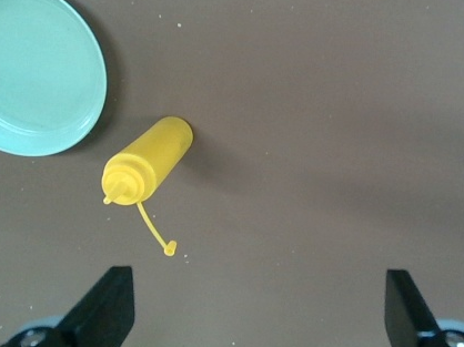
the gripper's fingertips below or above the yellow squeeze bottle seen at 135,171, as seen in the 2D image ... below
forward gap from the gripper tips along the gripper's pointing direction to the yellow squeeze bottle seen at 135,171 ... 20 cm
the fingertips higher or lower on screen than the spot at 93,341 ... higher
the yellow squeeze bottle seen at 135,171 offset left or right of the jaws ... 12 cm left
